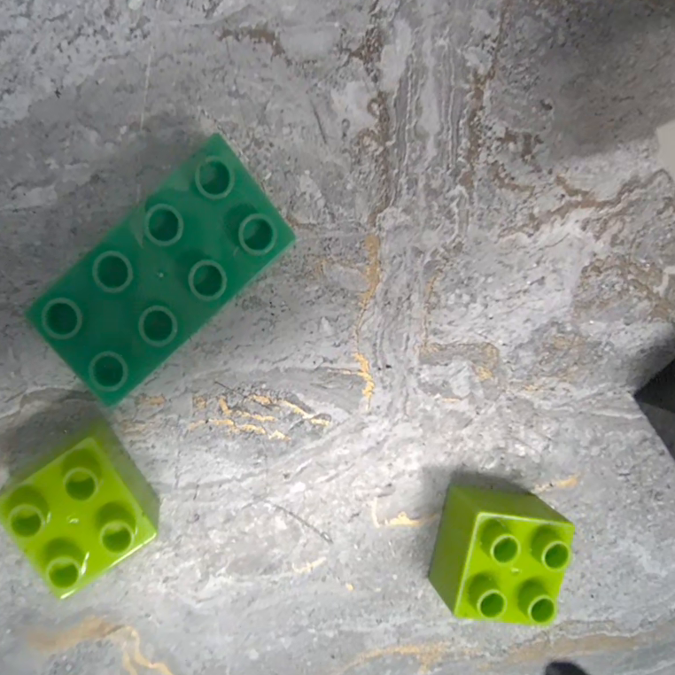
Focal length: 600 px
the dark-green rectangular plastic brick seen at (205, 231) width across = 2.9 cm
the lime brick seen at (507, 541) distance from lens = 16.9 cm
camera range to the dark-green rectangular plastic brick seen at (205, 231) = 14.3 cm
